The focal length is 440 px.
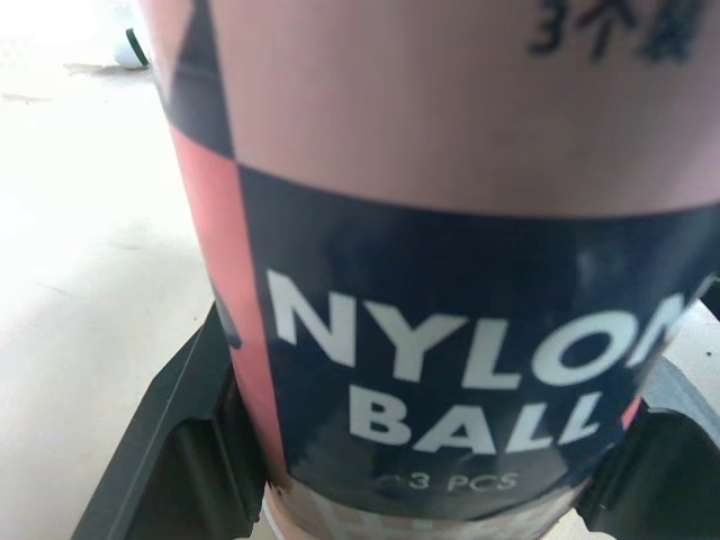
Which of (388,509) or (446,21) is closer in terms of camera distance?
(446,21)

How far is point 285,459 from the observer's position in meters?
0.060

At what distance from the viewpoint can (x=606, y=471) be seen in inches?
2.48

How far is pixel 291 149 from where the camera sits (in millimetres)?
43

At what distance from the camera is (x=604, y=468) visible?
0.204ft

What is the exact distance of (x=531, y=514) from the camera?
6.1 centimetres

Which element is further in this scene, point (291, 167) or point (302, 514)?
point (302, 514)

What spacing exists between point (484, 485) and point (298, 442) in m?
0.025

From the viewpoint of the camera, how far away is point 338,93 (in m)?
0.039

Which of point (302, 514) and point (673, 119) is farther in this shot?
point (302, 514)

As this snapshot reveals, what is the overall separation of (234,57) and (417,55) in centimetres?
1.7

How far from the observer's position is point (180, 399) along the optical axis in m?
0.059

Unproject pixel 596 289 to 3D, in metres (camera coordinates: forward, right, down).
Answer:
(0.045, 0.024, 0.002)

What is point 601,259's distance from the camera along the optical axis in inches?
1.71

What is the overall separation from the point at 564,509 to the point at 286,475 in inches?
1.65

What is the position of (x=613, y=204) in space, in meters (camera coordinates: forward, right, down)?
(0.041, 0.023, -0.006)

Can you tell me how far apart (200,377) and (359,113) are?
0.043 meters

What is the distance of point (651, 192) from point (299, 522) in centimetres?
6.5

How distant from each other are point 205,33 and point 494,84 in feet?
0.086

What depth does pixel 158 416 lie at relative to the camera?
2.25 inches

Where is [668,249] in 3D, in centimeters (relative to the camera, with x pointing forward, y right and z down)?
(4.4, 3.1, -0.2)
